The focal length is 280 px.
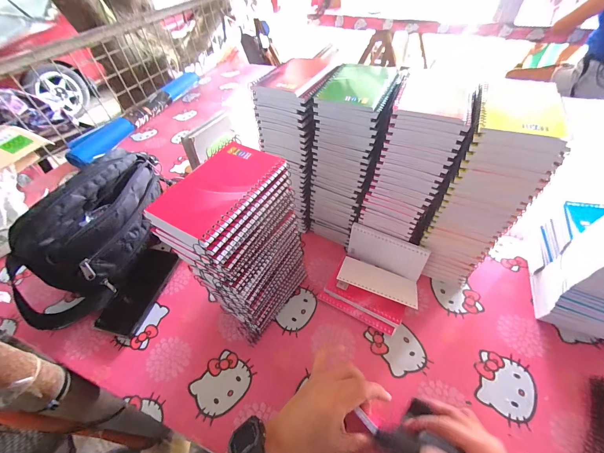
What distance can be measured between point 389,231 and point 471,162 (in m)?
0.16

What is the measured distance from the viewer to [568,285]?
1.240 ft

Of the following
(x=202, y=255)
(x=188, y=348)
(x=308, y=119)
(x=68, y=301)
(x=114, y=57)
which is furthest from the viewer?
(x=114, y=57)

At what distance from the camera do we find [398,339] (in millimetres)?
428

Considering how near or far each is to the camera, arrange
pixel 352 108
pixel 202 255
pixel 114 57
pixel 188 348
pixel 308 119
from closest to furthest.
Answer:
1. pixel 202 255
2. pixel 352 108
3. pixel 308 119
4. pixel 188 348
5. pixel 114 57

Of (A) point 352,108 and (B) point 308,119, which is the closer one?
(A) point 352,108

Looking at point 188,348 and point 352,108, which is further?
point 188,348

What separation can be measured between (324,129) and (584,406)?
1.644 ft

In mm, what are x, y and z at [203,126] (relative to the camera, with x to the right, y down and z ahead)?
(-234, -238, 654)

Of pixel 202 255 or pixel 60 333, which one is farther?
pixel 60 333

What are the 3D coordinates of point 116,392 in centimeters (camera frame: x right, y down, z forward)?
(-26.5, 23.8, 39.5)

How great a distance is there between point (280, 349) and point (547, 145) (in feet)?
1.39

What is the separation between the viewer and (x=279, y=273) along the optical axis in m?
0.41

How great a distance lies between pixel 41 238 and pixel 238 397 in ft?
1.18

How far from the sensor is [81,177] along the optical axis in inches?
17.53

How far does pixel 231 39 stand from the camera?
132.3 centimetres

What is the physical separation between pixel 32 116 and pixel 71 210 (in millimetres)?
862

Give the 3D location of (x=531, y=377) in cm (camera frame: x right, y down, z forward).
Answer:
(32.1, 21.1, 38.6)

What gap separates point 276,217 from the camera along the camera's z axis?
33.9cm

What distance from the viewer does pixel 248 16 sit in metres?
1.33

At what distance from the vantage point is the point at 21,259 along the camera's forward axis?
39.3 cm

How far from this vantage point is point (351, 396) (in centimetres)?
28.2

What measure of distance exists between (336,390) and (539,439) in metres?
0.28
